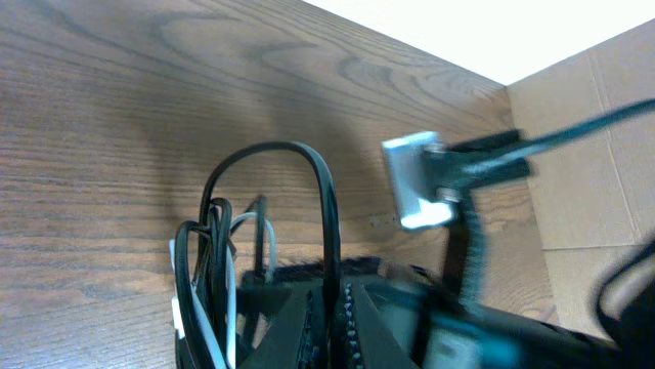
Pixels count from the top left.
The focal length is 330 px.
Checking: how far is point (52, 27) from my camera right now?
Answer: Point (52, 27) sits about 27.0 cm away.
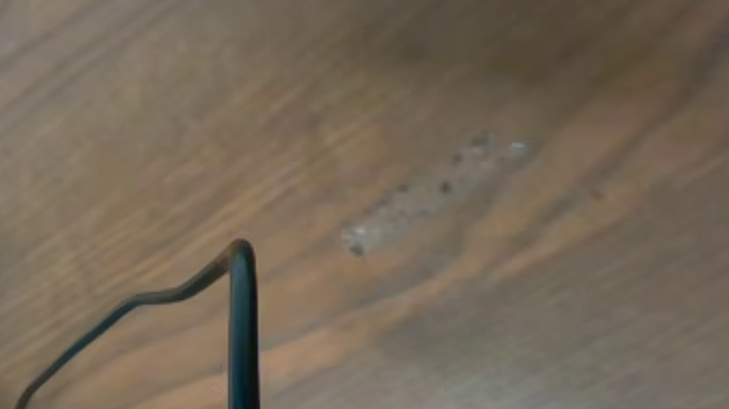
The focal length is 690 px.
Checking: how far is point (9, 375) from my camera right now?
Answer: Point (9, 375) sits about 34.1 cm away.
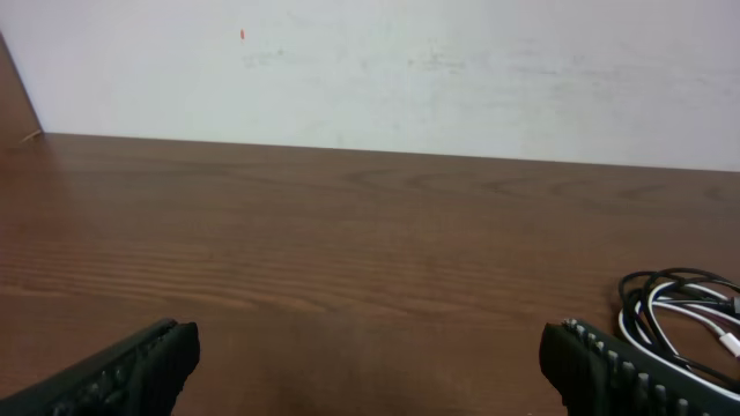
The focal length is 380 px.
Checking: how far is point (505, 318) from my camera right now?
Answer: Point (505, 318) sits about 32.4 cm away.
